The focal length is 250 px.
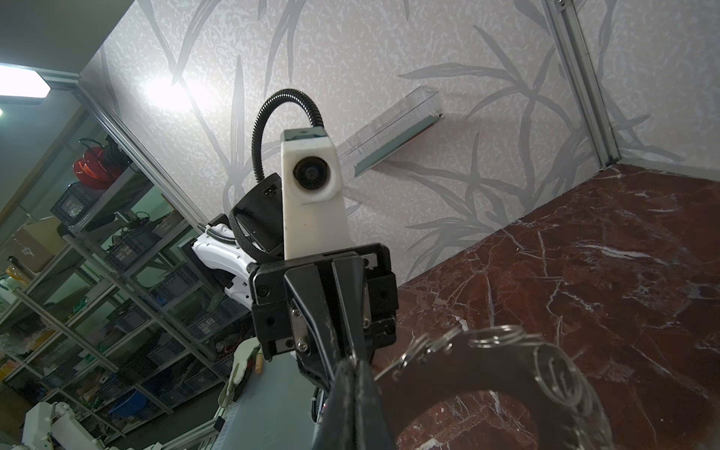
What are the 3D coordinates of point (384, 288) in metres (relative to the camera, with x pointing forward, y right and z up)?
(0.185, 0.025, -0.042)

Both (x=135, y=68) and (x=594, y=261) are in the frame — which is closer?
(x=594, y=261)

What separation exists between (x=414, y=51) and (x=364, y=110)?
0.168 m

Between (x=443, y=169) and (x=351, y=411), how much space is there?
705 millimetres

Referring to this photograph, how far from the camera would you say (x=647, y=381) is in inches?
11.70

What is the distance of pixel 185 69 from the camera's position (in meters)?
0.642

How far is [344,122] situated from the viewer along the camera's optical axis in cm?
66.6

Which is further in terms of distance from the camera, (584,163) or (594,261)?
(584,163)

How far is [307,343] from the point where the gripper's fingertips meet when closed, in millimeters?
69

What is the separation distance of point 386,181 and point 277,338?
59.5cm

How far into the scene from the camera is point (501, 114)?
638 mm

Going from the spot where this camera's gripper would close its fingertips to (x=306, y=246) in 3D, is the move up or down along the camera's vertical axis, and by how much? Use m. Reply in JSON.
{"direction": "up", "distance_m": 0.037}

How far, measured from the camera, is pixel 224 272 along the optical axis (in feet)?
1.381

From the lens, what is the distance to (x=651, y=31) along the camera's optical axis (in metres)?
0.433

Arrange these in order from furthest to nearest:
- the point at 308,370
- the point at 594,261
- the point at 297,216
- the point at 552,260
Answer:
the point at 552,260 > the point at 594,261 > the point at 297,216 > the point at 308,370

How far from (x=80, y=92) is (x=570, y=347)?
45.98 inches

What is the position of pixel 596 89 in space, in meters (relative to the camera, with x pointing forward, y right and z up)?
(0.575, 0.559, 0.292)

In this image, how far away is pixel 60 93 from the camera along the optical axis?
652 mm

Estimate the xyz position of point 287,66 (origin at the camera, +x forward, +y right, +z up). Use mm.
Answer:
(628, -157, 372)

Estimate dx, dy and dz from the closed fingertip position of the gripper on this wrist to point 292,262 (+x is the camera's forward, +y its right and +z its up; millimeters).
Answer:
(74, -38, 28)

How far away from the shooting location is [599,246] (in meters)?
0.460

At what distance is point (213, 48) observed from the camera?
0.622 metres

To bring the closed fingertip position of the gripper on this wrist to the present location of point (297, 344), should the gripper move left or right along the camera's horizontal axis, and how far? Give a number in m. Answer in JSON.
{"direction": "left", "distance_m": 0.033}

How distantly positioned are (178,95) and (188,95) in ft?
0.090

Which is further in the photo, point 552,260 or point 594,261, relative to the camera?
point 552,260

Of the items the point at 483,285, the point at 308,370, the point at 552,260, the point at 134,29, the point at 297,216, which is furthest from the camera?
the point at 134,29

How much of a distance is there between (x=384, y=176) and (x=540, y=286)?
42.6cm
